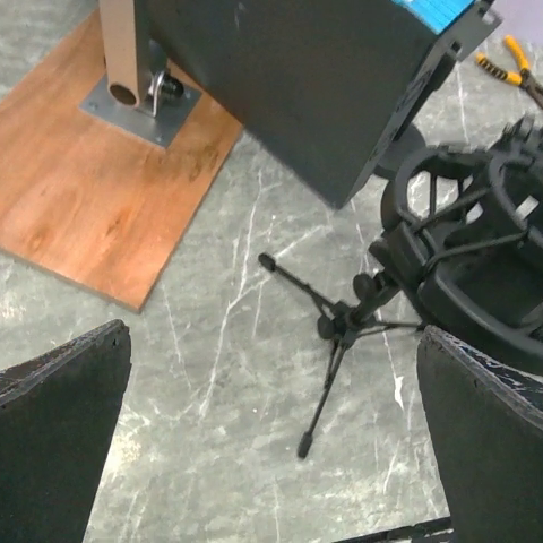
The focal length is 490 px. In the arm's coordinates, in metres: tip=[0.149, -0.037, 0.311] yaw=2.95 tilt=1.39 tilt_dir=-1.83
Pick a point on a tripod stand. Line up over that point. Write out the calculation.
Tripod stand: pixel (346, 322)
Spot straight below the gripper: (170, 459)
Offset right in the image ≈ 0.140 m
Offset up in the image ≈ 0.120 m
Image right, in the arm's axes = (cos(yaw), sin(yaw)) = (cos(2.95), sin(2.95)) = (-0.982, 0.190)
Image up, in the arm's axes = (-sin(yaw), cos(yaw)) = (-0.190, -0.982)
Move = offset right * image right + offset up * image up = 0.140 * (-0.982, 0.190) + 0.120 * (-0.190, -0.982) = (-0.160, -0.091) m
Goal = tip + move = (0.149, -0.037) + (-0.160, -0.091) = (-0.011, -0.128) m
Distance to move = sqrt((-0.160)^2 + (-0.091)^2) = 0.184 m
Lined up before the move (within 0.02 m)? 0.184 >= 0.02, so no
